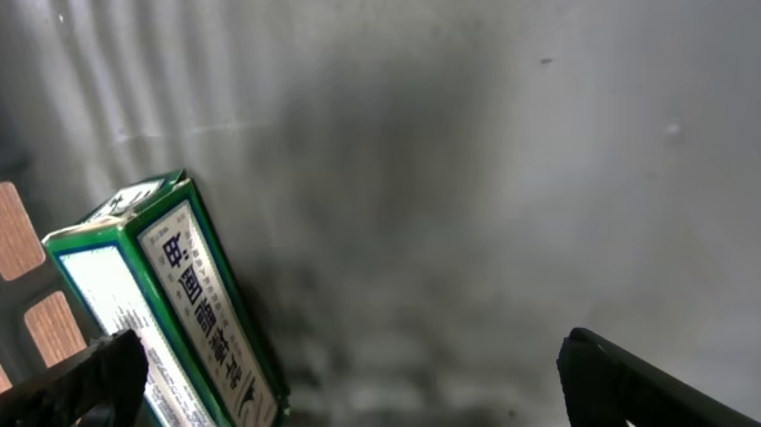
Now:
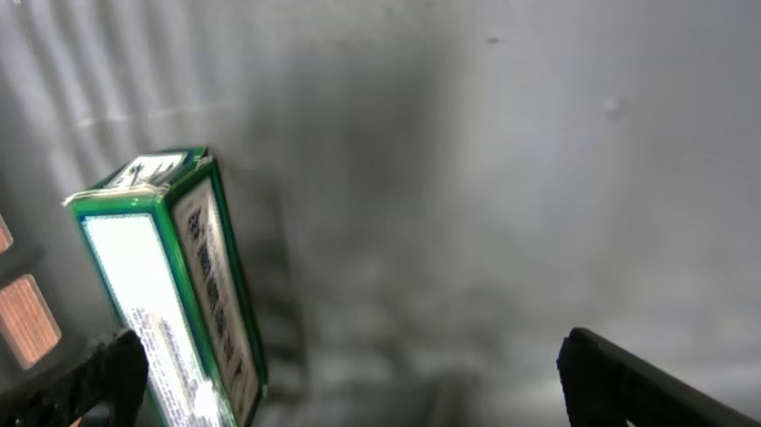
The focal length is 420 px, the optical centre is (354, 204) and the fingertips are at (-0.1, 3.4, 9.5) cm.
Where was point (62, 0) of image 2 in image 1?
[103, 17]
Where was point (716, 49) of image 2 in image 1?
out of view
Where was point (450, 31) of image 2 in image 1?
[498, 50]
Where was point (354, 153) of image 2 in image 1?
[386, 173]
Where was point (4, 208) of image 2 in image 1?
[41, 223]
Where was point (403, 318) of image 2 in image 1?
[434, 347]
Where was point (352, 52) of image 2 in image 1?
[391, 70]
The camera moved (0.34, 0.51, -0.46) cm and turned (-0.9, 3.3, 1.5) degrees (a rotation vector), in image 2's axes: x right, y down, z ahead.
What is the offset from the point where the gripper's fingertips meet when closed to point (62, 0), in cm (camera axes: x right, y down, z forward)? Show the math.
In image 1: (103, 17)
Lens distortion: small, but the point shifts too little to triangulate reliably
Estimated depth ≈ 11.5 cm
Right of the camera ≈ -8.1 cm
Down from the camera ≈ -5.7 cm
From the fingertips = (right, down, depth) − fingertips = (-8.1, -5.7, 11.5) − (-0.1, 3.4, 9.5) = (-8.0, -9.1, 2.0) cm
If I closed now, would that point be between the fingertips? no
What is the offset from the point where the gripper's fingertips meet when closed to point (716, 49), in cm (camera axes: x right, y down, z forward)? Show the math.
In image 1: out of view, so can't triangulate
Estimated depth ≈ 11.4 cm
Right of the camera ≈ 10.0 cm
Down from the camera ≈ -4.3 cm
From the fingertips = (right, down, depth) − fingertips = (10.0, -4.3, 11.4) − (-0.1, 3.4, 9.5) = (10.1, -7.7, 1.9) cm
If I closed now, would that point be between the fingertips? no
